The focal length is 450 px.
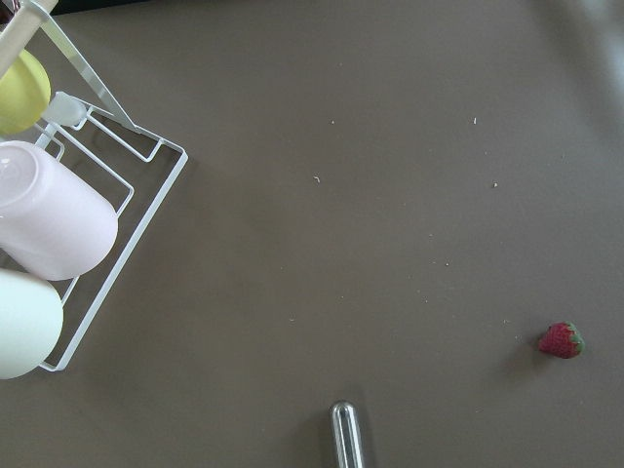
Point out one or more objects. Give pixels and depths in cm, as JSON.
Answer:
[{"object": "cup rack", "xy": [128, 253], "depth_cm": 42.0}]

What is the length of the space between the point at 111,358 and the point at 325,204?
239mm

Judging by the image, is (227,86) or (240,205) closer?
(240,205)

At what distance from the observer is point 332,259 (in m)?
0.429

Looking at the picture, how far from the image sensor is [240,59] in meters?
0.474

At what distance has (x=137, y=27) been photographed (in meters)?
0.478

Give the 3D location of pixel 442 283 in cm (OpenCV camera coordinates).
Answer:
(12.2, 4.4, 42.9)

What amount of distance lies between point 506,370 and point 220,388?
0.258m

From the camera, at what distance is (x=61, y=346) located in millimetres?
400

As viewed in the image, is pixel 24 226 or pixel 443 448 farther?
pixel 443 448

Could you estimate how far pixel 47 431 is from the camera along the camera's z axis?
38.5 cm

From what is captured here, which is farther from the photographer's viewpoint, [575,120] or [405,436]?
[575,120]

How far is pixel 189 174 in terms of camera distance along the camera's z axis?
0.443 metres

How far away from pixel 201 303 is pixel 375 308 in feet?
0.527

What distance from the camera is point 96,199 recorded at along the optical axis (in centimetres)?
32.5

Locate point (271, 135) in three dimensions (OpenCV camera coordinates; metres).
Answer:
(-0.041, -0.102, 0.456)

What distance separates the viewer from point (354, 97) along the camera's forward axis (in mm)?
470

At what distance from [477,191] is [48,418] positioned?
0.444 m
